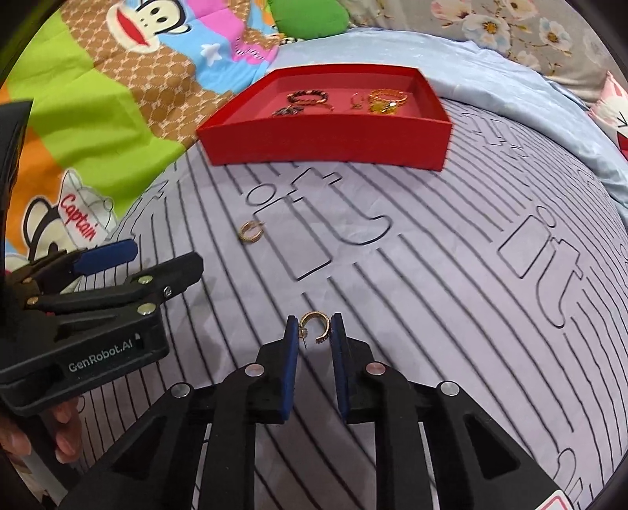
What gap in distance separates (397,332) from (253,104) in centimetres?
33.8

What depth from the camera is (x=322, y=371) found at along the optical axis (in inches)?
4.69

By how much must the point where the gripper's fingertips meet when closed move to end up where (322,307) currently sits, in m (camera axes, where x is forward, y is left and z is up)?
(0.010, -0.003, 0.012)

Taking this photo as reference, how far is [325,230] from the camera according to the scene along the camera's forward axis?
168mm

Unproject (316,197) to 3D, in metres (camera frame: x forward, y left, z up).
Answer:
(0.186, -0.001, 0.052)

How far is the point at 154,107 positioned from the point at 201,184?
20.9 centimetres

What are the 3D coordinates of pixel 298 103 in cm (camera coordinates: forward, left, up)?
(30.2, 2.5, 23.7)

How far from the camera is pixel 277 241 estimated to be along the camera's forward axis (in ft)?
0.555

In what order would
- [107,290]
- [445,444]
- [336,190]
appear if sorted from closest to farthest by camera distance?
1. [445,444]
2. [107,290]
3. [336,190]

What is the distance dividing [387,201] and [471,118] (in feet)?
0.807

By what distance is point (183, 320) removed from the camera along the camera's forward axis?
0.146 meters

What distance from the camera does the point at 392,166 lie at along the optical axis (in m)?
0.195

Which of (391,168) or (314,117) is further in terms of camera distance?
(391,168)

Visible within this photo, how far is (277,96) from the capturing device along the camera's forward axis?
1.118 feet

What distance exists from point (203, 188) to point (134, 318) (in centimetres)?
18.8

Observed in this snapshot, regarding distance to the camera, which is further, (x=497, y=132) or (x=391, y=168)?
(x=497, y=132)

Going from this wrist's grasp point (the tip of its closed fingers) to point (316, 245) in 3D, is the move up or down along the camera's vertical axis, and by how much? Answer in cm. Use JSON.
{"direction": "up", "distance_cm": 4.9}

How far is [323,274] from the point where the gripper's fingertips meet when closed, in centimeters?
3.7

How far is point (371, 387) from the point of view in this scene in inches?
2.66

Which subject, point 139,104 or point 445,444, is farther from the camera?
point 139,104

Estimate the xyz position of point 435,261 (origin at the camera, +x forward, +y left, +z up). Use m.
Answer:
(0.142, -0.077, 0.002)

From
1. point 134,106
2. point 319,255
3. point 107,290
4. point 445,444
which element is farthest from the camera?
point 134,106

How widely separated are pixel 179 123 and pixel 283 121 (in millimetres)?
247

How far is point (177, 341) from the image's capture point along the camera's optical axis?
0.452ft

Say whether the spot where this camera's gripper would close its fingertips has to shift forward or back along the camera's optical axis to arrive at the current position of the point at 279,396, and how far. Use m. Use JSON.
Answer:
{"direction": "back", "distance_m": 0.064}

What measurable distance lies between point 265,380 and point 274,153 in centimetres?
20.2

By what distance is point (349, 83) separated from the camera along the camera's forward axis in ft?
1.035
